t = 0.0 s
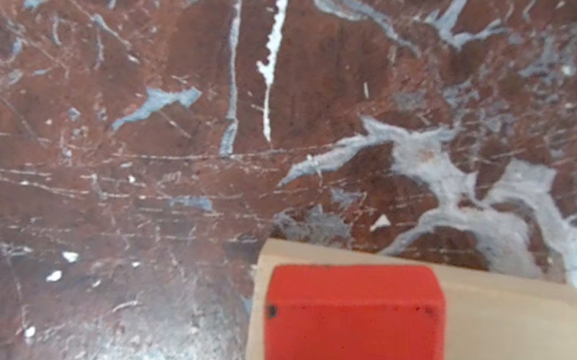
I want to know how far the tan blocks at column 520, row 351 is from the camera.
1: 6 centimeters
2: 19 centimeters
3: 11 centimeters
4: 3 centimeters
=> 3
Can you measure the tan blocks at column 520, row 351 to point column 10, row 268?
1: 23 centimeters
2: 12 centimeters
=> 2
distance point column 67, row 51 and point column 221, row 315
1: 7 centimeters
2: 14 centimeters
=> 1
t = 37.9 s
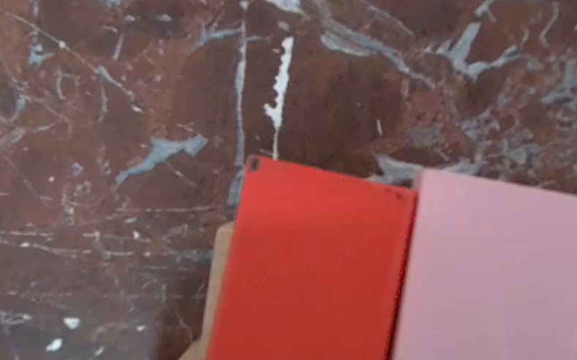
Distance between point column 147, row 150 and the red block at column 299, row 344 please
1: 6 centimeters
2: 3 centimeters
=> 1
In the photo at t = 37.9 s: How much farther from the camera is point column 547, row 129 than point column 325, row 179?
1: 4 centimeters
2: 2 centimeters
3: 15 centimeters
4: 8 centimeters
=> 2
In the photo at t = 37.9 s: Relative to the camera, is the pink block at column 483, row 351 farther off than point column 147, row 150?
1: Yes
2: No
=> 2
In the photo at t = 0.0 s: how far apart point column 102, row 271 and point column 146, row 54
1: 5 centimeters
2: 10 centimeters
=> 1
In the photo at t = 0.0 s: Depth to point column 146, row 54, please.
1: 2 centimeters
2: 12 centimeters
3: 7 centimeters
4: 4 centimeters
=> 2
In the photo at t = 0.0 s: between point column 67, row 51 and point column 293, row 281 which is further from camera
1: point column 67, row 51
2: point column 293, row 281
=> 1
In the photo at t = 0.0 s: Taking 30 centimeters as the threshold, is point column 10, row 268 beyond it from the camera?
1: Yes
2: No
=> 2
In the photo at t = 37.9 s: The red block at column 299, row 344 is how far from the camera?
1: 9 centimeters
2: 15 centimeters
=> 1
